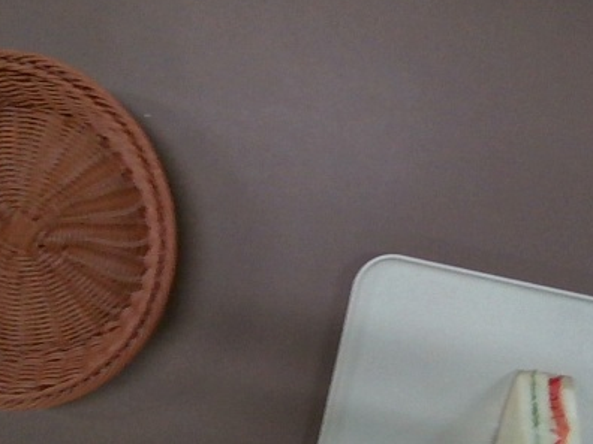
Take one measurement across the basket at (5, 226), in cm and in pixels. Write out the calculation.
True size: about 29.0 cm
Edges: (5, 51), (5, 408)
Size in the image = 408 - 51 = 357 px
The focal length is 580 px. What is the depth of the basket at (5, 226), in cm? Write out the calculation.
Distance from the camera = focal length * true size / size in the image = 580 * 29.0 / 357 = 47.1 cm
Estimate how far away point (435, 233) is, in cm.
50.6
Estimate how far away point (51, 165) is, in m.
0.503
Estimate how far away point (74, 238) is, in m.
0.508
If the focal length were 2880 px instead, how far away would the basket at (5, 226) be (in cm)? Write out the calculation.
Distance from the camera = focal length * true size / size in the image = 2880 * 29.0 / 357 = 233.9 cm
